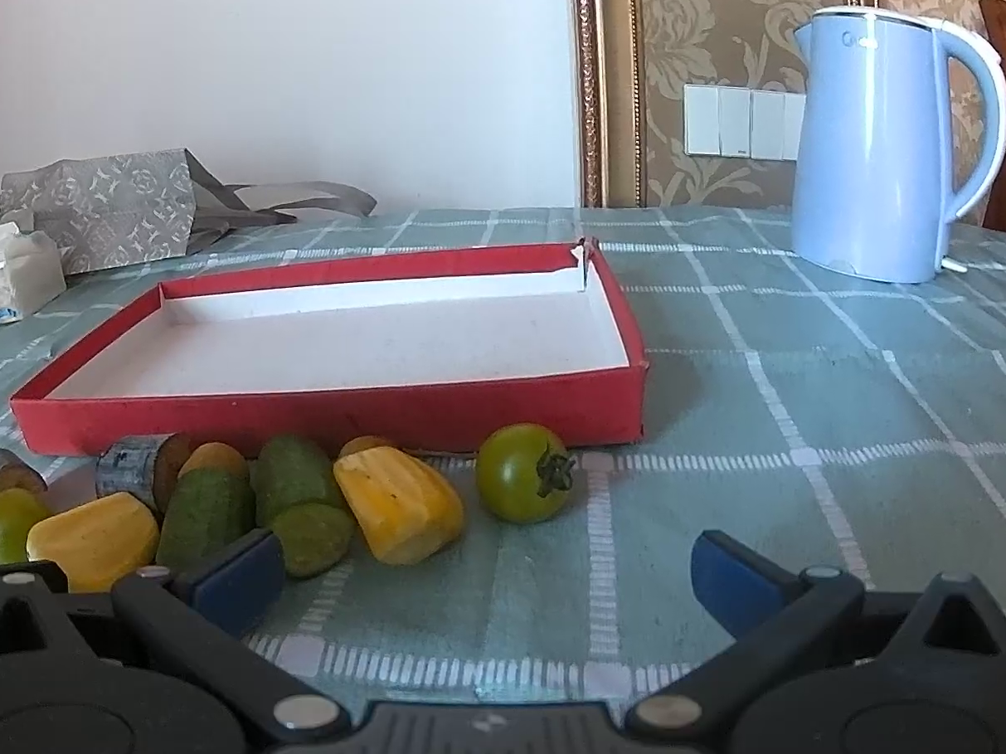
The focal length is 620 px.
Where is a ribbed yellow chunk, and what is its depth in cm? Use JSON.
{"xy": [400, 508], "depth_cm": 18.1}
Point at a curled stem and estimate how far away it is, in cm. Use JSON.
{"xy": [555, 472], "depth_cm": 20.8}
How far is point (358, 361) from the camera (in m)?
0.343
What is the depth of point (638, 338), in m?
0.268
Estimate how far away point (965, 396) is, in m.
0.270
